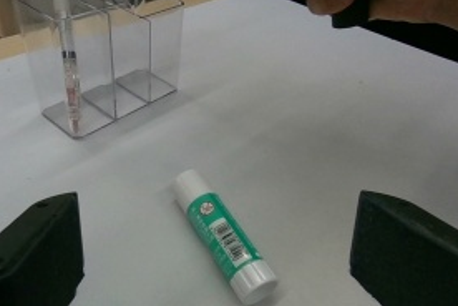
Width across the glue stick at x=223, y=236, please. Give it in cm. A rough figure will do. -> 2 cm.
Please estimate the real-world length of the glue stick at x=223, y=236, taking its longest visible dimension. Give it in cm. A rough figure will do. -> 10 cm.
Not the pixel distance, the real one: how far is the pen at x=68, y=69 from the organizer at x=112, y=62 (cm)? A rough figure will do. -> 3 cm.
